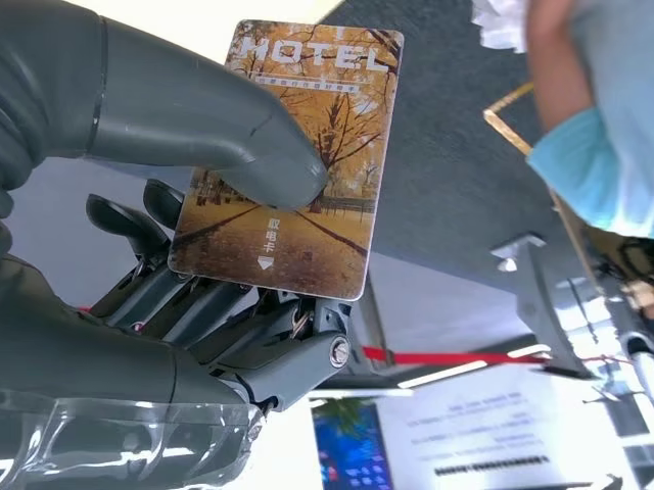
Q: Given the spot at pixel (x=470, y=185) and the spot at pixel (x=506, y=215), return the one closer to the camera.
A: The spot at pixel (x=470, y=185).
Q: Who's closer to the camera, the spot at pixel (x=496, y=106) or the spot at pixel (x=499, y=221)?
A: The spot at pixel (x=496, y=106).
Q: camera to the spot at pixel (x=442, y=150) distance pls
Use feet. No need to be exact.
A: 6 feet.
